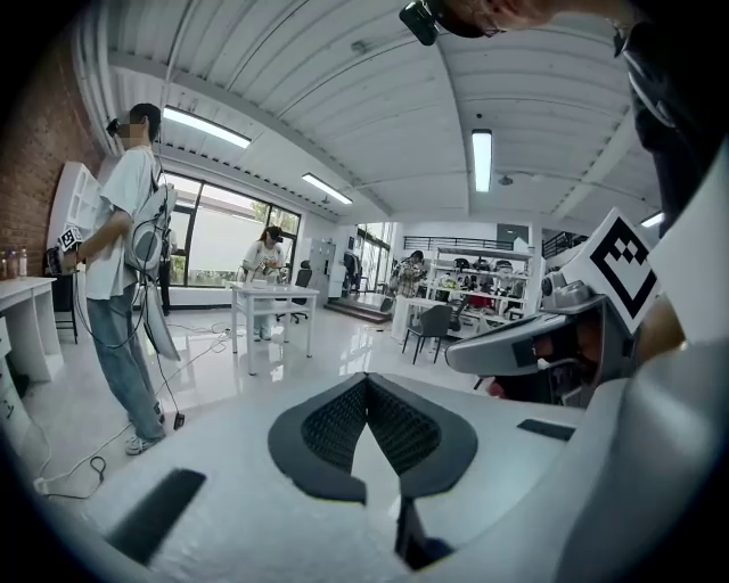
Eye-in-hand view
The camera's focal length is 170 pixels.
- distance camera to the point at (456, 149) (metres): 1.74
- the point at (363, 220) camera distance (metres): 4.77
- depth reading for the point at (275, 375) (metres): 1.42
